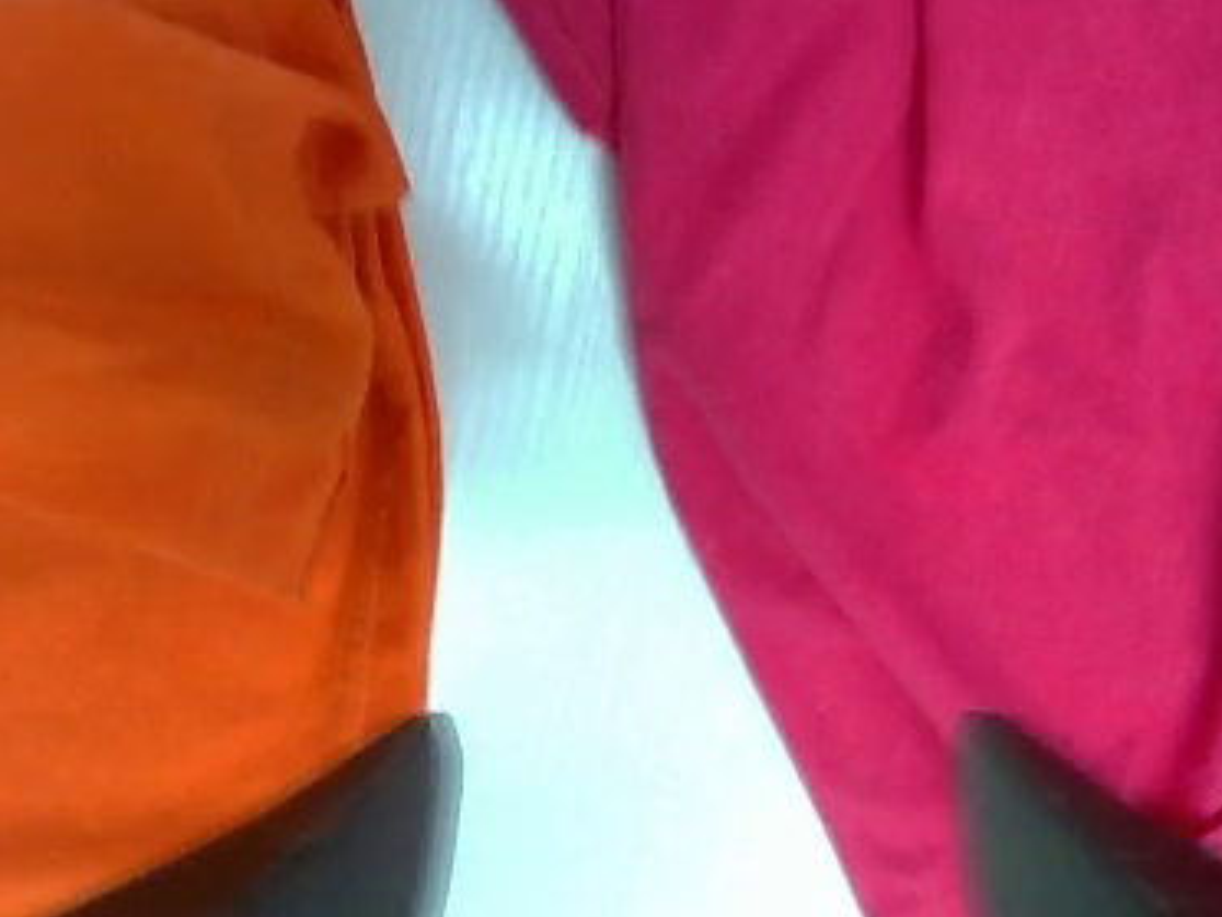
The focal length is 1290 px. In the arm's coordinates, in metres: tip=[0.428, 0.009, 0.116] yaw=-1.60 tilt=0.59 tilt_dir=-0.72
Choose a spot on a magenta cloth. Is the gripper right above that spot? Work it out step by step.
Magenta cloth: pixel (1125, 172)
Going straight down, the gripper lands at: (486, 469)
Error right in the picture ≈ 0.113 m
Error up in the picture ≈ 0.049 m
Picture right, in the arm's axes = (cos(yaw), sin(yaw)) = (cos(-1.60), sin(-1.60)) = (-0.029, -1.000)
Picture up, in the arm's axes = (-sin(yaw), cos(yaw)) = (1.000, -0.029)
Move = error right × picture right + error up × picture up = 0.113 × (-0.029, -1.000) + 0.049 × (1.000, -0.029) = (0.046, -0.114) m
New position = tip + move = (0.428, 0.009) + (0.046, -0.114) = (0.474, -0.105) m
Distance to move = √(0.046² + (-0.114)²) = 0.123 m
Lined up (within 0.02 m)? 0.123 ≥ 0.02, so no
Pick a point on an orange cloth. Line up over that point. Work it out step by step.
Orange cloth: pixel (54, 478)
Going straight down, the gripper lands at: (486, 469)
Error right in the picture ≈ -0.069 m
Error up in the picture ≈ 0.013 m
Picture right, in the arm's axes = (cos(yaw), sin(yaw)) = (cos(-1.60), sin(-1.60)) = (-0.029, -1.000)
Picture up, in the arm's axes = (-sin(yaw), cos(yaw)) = (1.000, -0.029)
Move = error right × picture right + error up × picture up = -0.069 × (-0.029, -1.000) + 0.013 × (1.000, -0.029) = (0.015, 0.069) m
New position = tip + move = (0.428, 0.009) + (0.015, 0.069) = (0.443, 0.078) m
Distance to move = √(0.015² + 0.069²) = 0.071 m
Already lined up (within 0.02 m)? 0.071 ≥ 0.02, so no
